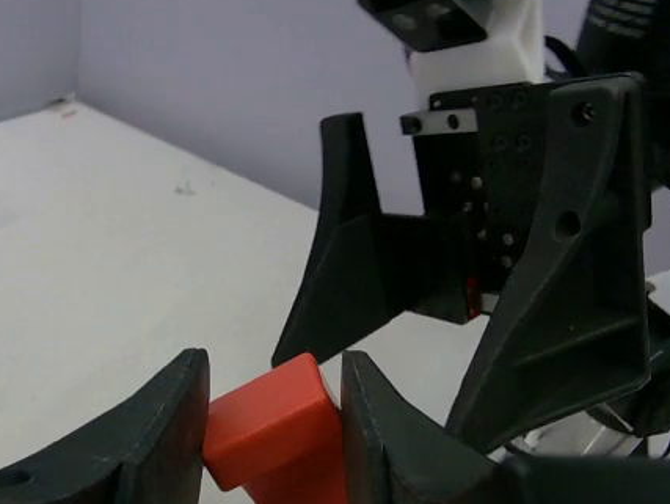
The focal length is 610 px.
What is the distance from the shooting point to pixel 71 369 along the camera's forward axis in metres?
0.46

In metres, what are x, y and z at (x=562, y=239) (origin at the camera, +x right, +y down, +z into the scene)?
(0.071, -0.004, 0.195)

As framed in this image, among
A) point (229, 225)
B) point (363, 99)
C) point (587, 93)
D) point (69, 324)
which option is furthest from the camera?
point (363, 99)

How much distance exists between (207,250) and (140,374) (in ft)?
0.67

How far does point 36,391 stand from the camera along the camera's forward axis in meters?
0.43

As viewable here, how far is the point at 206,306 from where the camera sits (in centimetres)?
56.7

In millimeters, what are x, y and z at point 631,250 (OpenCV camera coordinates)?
(96, 0, 203)

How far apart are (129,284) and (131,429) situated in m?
0.49

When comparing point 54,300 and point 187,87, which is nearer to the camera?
point 54,300

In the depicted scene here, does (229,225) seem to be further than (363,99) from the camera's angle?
No

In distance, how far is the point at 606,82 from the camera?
0.631 feet

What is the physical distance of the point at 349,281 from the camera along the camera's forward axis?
0.28 metres

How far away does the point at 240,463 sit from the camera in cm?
12.3

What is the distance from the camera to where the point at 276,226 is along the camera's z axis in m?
0.73

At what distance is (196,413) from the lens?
0.12 meters

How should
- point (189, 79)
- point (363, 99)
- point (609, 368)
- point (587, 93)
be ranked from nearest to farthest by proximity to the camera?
point (587, 93) < point (609, 368) < point (363, 99) < point (189, 79)

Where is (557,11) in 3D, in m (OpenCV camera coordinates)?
(0.234, -0.252, 0.675)

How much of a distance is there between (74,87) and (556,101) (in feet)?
2.82

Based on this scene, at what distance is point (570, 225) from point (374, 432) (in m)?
0.13

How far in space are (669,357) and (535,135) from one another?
263 millimetres

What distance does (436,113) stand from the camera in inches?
10.36

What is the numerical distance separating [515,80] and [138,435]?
0.20 m

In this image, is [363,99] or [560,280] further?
[363,99]
